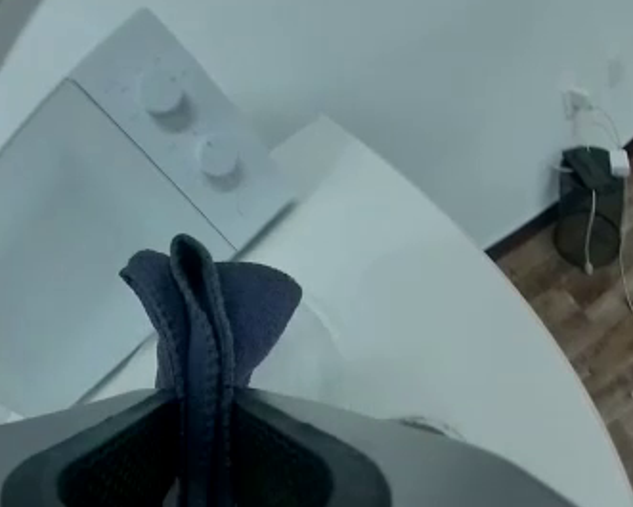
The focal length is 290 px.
<question>Is it the case that the cloth @ x=209, y=318 lies farther from the camera than the microwave @ x=167, y=125?</question>
<answer>no</answer>
<question>Range to point x=431, y=234?</question>
<answer>22.3 cm</answer>
<question>Please tell me the depth of point x=148, y=280 as seen from the camera.</question>
<answer>9.0 cm</answer>
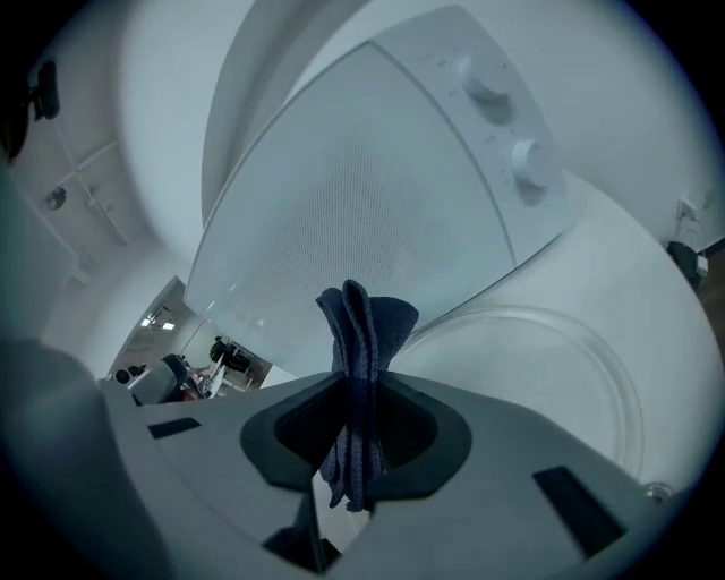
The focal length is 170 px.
<question>Is it the case that the cloth @ x=366, y=330 lies farther from the camera than the microwave door @ x=373, y=182?</question>
<answer>no</answer>
<question>Range to point x=326, y=214?</question>
<answer>12.6 cm</answer>
<question>Please tell me the depth of point x=381, y=147 as seen from the camera.</question>
<answer>9.8 cm</answer>
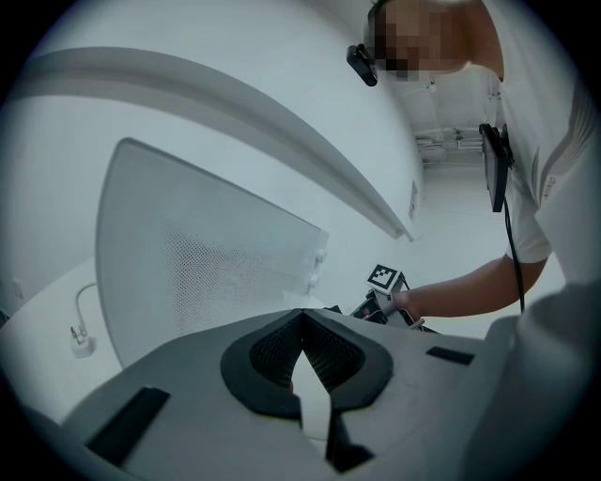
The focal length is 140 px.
<question>Is it the case that the microwave door @ x=208, y=264 lies farther from the camera than point x=253, y=155?</question>
<answer>no</answer>
<question>Range to point x=186, y=264?</question>
<answer>9.8 cm</answer>
<question>Please tell me the depth of point x=354, y=167 as seen from the camera.</question>
<answer>78.8 cm</answer>
